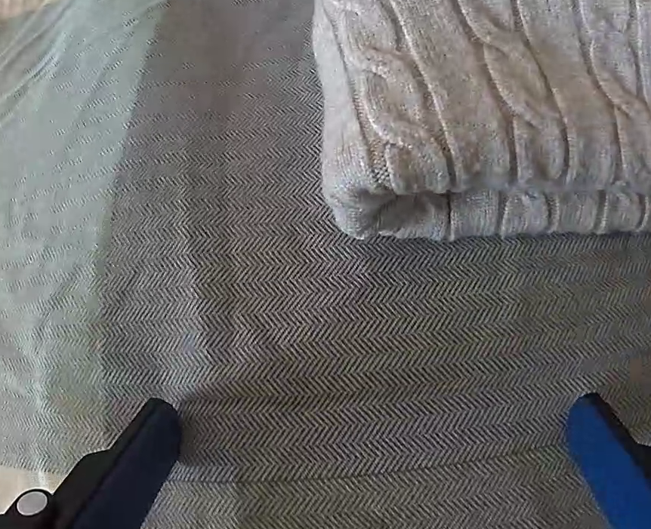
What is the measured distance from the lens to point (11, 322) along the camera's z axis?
0.140m

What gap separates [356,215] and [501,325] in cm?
5.0

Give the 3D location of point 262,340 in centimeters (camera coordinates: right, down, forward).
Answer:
(-1.8, 2.1, 12.7)

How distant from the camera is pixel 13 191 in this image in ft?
0.530

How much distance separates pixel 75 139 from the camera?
16.7 cm

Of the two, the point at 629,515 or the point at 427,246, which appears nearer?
the point at 629,515

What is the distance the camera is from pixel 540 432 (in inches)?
4.24

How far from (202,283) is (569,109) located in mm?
111

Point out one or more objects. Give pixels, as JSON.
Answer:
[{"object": "cream cable-knit sweater", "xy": [588, 59]}]

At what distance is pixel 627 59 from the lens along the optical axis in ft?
0.295

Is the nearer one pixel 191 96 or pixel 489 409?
pixel 489 409

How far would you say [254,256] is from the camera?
0.448 ft

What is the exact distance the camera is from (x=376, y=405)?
11.7 cm

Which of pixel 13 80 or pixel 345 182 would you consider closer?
pixel 345 182

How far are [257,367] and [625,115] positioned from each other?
11.8 cm

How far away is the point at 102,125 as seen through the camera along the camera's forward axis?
6.56 inches

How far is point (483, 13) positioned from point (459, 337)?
84 mm

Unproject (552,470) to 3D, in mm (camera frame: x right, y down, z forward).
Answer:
(59, 55, 103)
